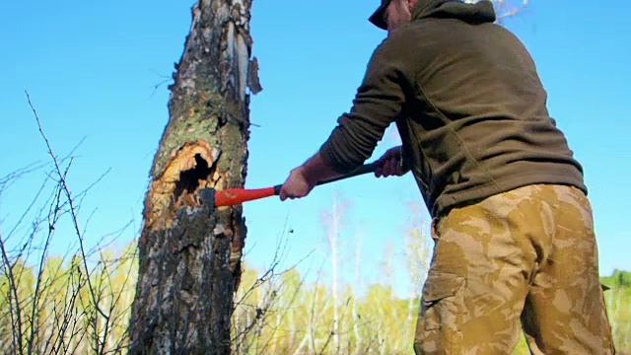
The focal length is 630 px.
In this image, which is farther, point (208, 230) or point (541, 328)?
point (208, 230)

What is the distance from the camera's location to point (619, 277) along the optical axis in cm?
955

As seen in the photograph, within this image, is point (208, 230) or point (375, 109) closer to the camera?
point (375, 109)

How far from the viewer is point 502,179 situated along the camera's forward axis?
2256 mm

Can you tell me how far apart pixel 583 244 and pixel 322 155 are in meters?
1.07

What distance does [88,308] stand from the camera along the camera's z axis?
3430 millimetres

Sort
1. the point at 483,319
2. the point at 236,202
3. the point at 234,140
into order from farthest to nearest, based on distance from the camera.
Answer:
the point at 234,140, the point at 236,202, the point at 483,319

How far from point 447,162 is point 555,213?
16.7 inches

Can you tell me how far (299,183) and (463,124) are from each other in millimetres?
882

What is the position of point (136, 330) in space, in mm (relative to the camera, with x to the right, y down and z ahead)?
(-1159, 993, 4105)

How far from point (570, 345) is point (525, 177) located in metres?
0.62

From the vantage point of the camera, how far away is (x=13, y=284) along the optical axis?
2.85 metres

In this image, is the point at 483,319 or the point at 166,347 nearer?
the point at 483,319

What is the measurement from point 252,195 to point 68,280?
3.58 ft

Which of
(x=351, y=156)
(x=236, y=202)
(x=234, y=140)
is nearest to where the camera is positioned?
(x=351, y=156)

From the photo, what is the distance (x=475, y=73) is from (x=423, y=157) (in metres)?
0.38

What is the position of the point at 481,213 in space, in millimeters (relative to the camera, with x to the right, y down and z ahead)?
(591, 128, 2256)

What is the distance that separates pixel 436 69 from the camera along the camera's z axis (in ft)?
7.97

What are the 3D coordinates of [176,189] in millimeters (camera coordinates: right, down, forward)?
(-1010, 90, 4621)

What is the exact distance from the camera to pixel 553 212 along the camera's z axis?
2244 mm

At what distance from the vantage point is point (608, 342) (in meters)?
2.34

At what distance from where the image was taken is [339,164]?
8.63 feet

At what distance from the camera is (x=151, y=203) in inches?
180
